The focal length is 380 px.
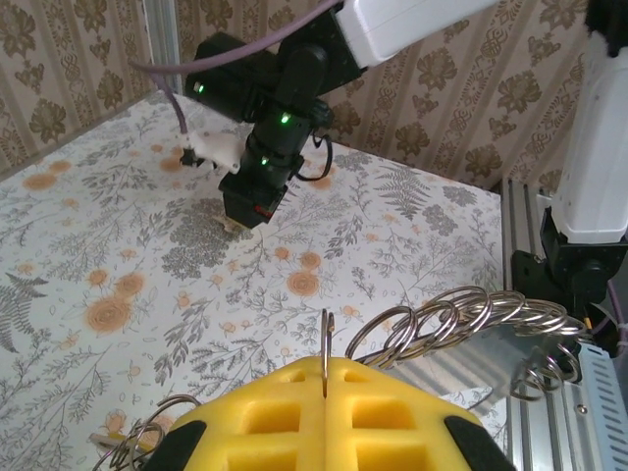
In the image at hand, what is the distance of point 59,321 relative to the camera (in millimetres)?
396

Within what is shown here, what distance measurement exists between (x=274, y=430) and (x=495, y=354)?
0.44 m

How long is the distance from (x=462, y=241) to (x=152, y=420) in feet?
1.54

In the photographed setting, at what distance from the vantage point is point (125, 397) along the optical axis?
35.3 centimetres

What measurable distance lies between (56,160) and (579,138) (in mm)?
681

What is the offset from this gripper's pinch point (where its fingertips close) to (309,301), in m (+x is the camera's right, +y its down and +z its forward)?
(-0.011, 0.045, 0.369)

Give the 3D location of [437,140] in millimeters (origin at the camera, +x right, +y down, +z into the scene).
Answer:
(230, -183, 731)

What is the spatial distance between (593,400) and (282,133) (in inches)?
17.61

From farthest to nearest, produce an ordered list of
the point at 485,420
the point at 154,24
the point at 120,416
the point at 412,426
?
1. the point at 154,24
2. the point at 485,420
3. the point at 120,416
4. the point at 412,426

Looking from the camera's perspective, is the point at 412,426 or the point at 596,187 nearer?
the point at 412,426

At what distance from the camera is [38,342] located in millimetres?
377

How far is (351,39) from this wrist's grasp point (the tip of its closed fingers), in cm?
28.5

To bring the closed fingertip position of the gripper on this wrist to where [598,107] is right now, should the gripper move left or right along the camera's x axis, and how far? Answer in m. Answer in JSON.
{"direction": "right", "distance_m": 0.232}

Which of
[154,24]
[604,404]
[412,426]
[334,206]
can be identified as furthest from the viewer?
[154,24]

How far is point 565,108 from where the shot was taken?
62.2 centimetres

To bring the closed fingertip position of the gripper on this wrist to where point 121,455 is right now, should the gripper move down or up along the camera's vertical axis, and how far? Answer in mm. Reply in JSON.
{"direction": "down", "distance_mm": 146}

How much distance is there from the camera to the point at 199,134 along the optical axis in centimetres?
44.2

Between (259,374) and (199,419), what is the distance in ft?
1.13

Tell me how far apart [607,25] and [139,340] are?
1.656ft

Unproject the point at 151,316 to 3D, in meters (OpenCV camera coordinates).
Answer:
(-0.182, 0.088, 0.417)

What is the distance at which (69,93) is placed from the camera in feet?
2.07

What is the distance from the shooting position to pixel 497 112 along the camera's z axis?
66.2cm

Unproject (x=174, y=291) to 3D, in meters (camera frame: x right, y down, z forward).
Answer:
(-0.167, 0.065, 0.444)

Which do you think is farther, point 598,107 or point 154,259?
point 154,259

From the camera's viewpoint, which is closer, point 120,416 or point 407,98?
point 120,416

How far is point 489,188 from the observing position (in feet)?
2.49

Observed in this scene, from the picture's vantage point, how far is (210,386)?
0.37m
